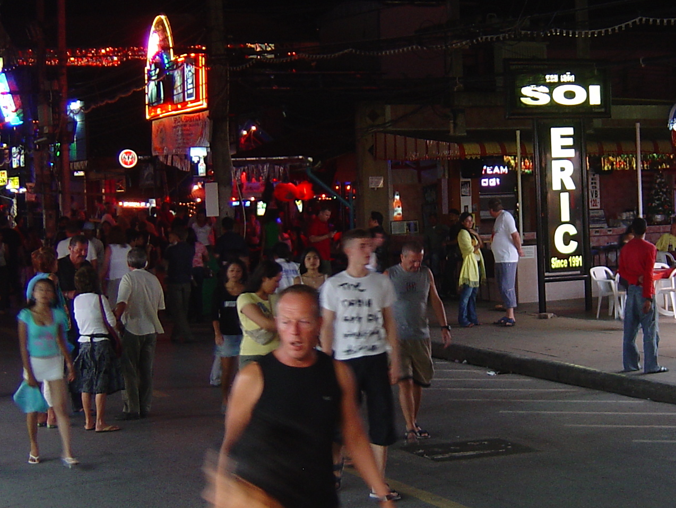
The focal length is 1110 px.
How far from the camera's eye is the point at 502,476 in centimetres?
879

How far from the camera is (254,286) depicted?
983cm

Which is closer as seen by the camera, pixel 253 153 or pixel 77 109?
pixel 253 153

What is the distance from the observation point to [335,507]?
15.6 ft

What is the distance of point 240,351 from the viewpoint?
32.2 ft

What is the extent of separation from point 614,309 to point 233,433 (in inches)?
572

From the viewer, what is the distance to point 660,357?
14443 mm

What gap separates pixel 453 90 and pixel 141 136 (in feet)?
93.7

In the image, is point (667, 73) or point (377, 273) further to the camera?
point (667, 73)

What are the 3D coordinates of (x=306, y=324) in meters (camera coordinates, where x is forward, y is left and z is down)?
(4.91, 0.13, 0.31)

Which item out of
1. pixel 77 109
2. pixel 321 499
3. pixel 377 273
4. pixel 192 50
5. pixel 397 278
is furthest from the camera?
pixel 77 109

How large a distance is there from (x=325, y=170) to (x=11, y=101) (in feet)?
93.9

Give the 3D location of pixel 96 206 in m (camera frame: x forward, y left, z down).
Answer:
(42.70, 8.87, -1.77)

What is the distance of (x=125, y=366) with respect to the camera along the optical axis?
11761 millimetres

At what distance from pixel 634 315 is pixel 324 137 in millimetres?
18173

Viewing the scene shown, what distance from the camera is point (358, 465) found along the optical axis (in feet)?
16.0

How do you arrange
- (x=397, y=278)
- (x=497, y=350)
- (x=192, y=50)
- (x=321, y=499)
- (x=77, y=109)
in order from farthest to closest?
(x=77, y=109)
(x=192, y=50)
(x=497, y=350)
(x=397, y=278)
(x=321, y=499)

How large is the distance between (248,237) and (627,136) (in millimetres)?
9852

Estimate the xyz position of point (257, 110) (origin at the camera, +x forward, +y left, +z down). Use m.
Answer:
(33.56, 2.35, -4.26)

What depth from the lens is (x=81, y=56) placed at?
4545 centimetres

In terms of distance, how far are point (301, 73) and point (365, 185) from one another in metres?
5.88

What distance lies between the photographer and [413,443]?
10223 mm

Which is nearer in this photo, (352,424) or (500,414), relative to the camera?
(352,424)
